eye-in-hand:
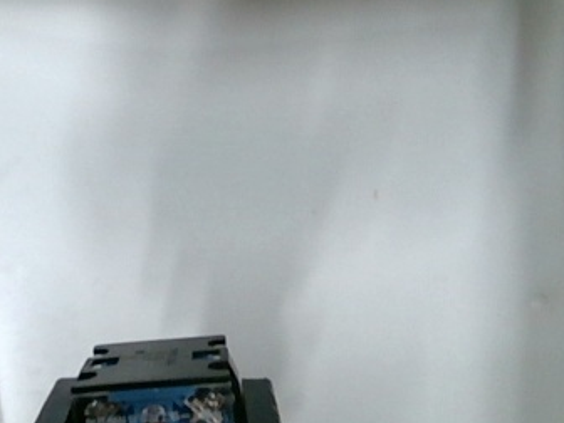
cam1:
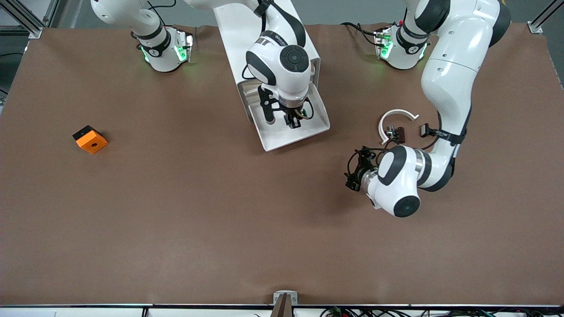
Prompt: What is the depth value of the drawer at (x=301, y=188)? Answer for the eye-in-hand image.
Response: 22.2 cm.

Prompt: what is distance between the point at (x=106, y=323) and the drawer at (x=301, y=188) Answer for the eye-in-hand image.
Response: 8.1 cm.

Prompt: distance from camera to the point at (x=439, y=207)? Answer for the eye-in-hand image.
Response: 22.9 cm.

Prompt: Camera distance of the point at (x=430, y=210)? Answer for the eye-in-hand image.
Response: 22.8 cm.

